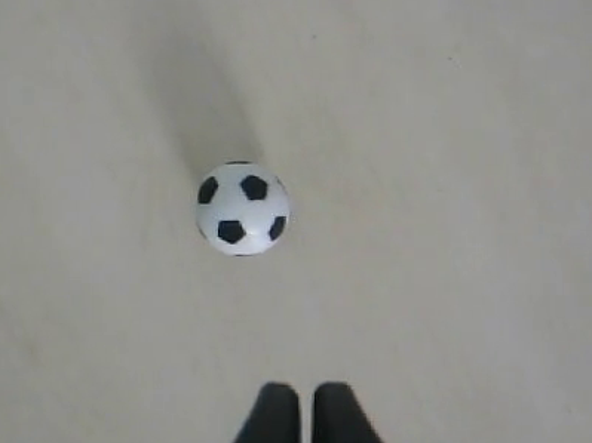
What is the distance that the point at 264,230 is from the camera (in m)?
0.26

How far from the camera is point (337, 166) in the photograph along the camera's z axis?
0.29 m

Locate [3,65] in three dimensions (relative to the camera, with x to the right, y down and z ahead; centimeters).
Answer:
(-11.6, -6.2, 29.7)

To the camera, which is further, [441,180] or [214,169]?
[441,180]

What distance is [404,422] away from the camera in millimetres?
285

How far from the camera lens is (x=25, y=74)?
0.30 metres

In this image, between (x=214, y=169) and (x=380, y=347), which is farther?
(x=380, y=347)

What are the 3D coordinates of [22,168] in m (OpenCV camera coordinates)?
(-0.108, -0.021, 0.294)

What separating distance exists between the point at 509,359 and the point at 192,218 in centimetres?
13.8

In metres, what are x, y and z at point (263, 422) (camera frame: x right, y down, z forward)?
(-0.004, 0.028, 0.100)

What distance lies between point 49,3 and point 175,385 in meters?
0.16

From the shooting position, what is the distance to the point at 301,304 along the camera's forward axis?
0.29m

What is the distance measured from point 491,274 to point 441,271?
0.02 meters

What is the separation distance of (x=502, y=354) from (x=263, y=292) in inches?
3.85

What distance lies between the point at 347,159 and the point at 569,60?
9.8 centimetres

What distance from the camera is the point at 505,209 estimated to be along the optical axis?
291 mm

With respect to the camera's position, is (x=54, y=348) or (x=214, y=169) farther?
(x=54, y=348)

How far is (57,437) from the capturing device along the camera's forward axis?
0.940 feet

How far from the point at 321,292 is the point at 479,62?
0.11 meters

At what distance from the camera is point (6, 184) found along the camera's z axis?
0.29 m

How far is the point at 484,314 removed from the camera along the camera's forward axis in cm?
28.8
